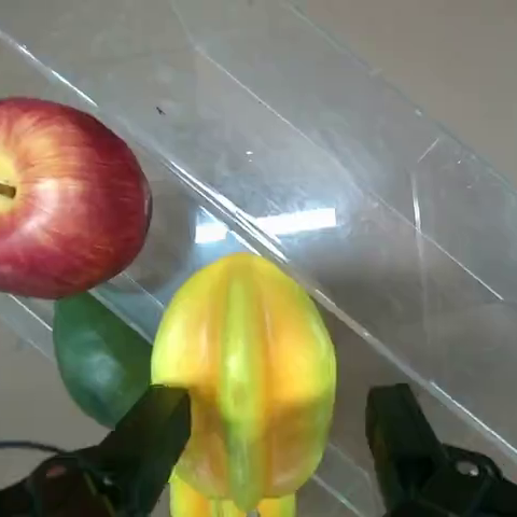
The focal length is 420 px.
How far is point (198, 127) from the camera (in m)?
0.300
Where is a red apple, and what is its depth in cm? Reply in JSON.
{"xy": [45, 199], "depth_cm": 14.3}
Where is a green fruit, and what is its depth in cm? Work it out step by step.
Location: (95, 355)
Edge pixels: (66, 387), (122, 320)
Size in the image = √((122 - 66)² + (387 - 320)²) = 87 px
True size ≈ 4.7 cm
Distance from the camera = focal length × true size / size in the image = 420 × 4.7 / 87 = 22.7 cm
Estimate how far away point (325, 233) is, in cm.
30.0
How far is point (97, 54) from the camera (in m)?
0.301
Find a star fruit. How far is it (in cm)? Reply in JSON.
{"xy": [242, 371], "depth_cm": 13.9}
